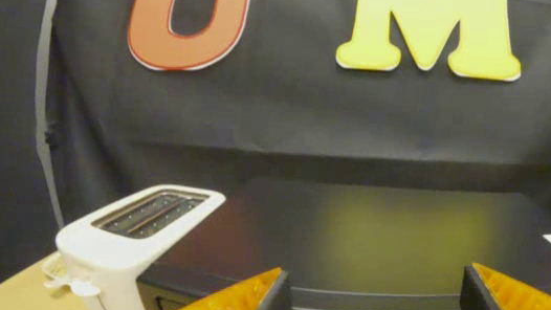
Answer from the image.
(1) Compare the depth of the black toaster oven at (379, 243) and the white slot toaster at (132, 243); which is closer to the camera?
Solution: The black toaster oven.
(2) What's the camera-distance offset of point (533, 92) beyond point (177, 299)?
Solution: About 10.9 in.
(3) So which is further, point (400, 291) or point (118, 279)?
Solution: Point (118, 279).
(4) Is the distance from the camera to point (168, 73) greater than the distance to point (203, 269)? Write 1 for yes and 0 for no.
Solution: 1
(5) Could you estimate how far point (144, 48) is from the camera?
Solution: About 24.7 in.
(6) How much is the distance from the black toaster oven at (379, 243) to the white slot toaster at (132, 243)?
Solution: About 8.5 in.
